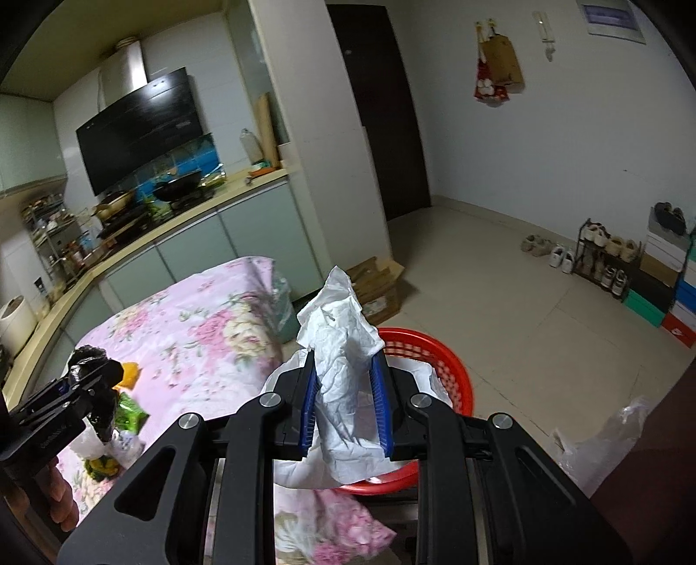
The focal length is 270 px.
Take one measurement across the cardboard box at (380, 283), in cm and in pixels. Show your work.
Physical size ≈ 30.2 cm
Edge pixels: (370, 258), (393, 315)
Size in pixels = √((393 − 370)² + (315 − 258)²) = 61 px
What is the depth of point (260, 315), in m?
0.44
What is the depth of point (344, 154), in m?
1.03
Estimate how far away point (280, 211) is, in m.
1.29
